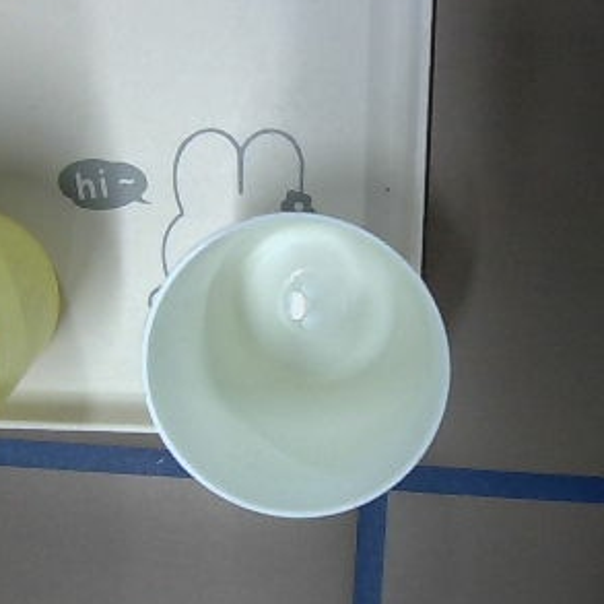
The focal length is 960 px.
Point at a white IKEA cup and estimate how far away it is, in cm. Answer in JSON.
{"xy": [297, 359], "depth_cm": 32.2}
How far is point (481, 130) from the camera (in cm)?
30.8
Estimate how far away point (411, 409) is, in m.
0.258
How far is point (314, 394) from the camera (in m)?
0.313
